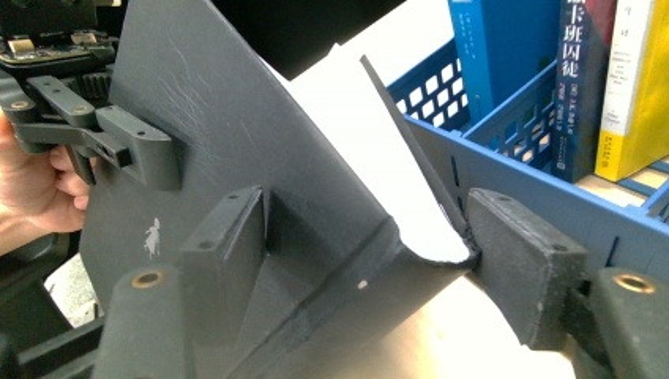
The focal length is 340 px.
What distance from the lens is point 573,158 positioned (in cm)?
22.4

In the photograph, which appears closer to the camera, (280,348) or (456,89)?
(280,348)

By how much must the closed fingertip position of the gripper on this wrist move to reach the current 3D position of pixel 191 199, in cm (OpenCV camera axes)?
(-6.2, -0.2, 1.6)

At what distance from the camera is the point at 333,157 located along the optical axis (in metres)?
0.076

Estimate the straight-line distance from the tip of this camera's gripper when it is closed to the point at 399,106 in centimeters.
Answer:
17.7

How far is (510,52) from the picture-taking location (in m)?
0.234

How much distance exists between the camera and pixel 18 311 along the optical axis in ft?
1.138

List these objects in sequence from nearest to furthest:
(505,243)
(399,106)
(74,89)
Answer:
(505,243) < (74,89) < (399,106)

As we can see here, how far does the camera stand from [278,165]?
8.6cm

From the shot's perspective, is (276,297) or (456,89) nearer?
(276,297)

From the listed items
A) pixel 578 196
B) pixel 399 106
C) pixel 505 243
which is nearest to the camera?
pixel 505 243

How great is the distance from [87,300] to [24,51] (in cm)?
160.4

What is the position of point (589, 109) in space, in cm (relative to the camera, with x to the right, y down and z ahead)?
(15.3, -4.7, 20.3)

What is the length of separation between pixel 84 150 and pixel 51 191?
0.096 m

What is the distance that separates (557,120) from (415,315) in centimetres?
15.3

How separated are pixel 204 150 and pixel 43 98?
0.290ft

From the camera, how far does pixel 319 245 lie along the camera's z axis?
8.3cm

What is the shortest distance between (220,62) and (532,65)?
9.17 inches

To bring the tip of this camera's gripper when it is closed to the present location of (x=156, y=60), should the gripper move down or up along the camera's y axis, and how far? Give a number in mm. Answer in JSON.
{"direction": "up", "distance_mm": 56}

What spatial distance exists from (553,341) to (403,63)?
0.415 meters

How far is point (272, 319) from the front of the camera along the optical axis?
0.098 metres

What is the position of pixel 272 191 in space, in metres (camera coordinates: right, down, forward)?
(-0.016, 0.001, 0.090)

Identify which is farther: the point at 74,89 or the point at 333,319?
the point at 74,89

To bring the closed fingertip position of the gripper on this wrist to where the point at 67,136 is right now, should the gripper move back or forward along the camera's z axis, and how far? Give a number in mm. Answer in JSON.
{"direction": "forward", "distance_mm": 24}

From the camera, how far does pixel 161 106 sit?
0.446 ft

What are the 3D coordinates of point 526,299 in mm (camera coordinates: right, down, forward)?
(40, 23, 71)

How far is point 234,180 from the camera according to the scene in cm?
11.4
